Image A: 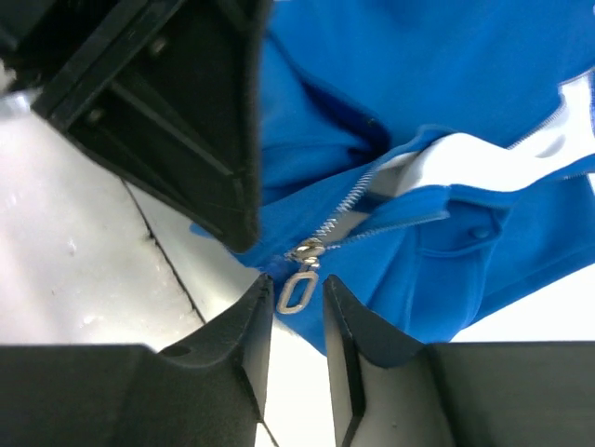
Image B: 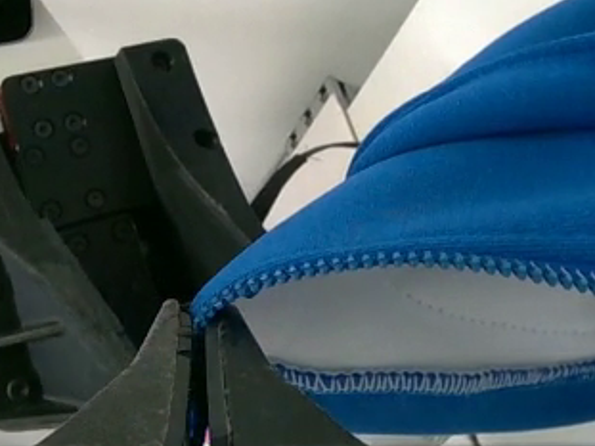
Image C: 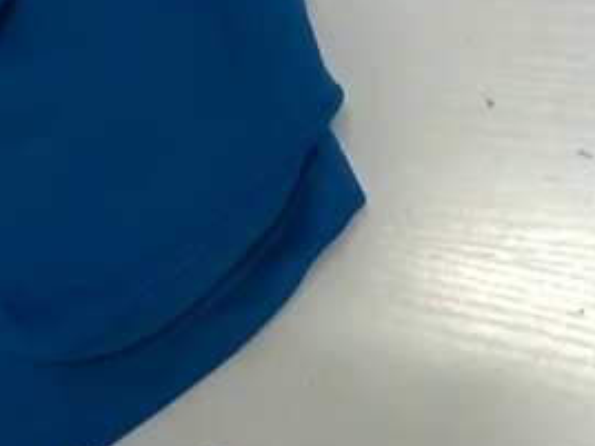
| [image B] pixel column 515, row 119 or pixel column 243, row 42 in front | Pixel column 515, row 119 |
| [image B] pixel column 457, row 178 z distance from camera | 16 centimetres |
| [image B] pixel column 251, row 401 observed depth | 9 centimetres |
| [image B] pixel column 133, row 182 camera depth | 21 centimetres |
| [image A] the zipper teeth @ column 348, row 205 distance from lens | 18 centimetres |
